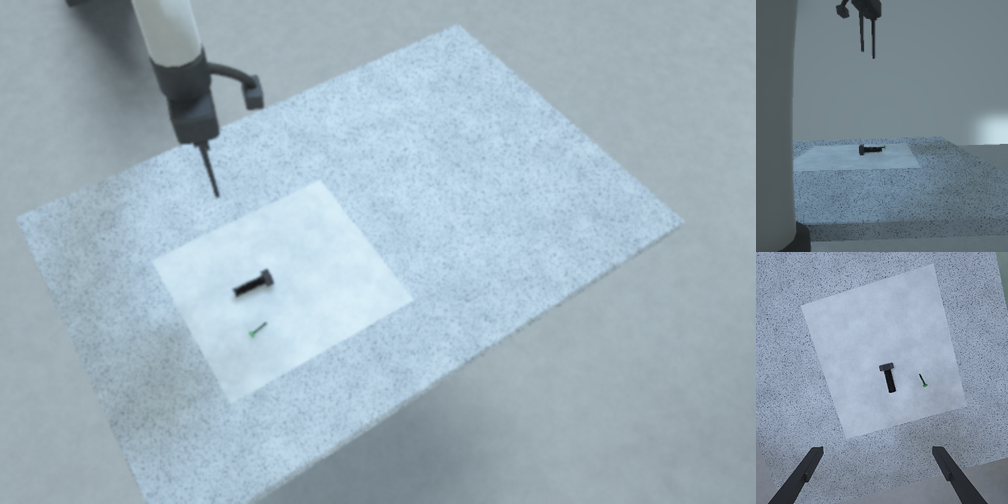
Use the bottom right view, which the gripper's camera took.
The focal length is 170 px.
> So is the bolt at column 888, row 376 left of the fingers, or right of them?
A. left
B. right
B
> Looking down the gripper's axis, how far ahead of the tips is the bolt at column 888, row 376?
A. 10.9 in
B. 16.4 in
A
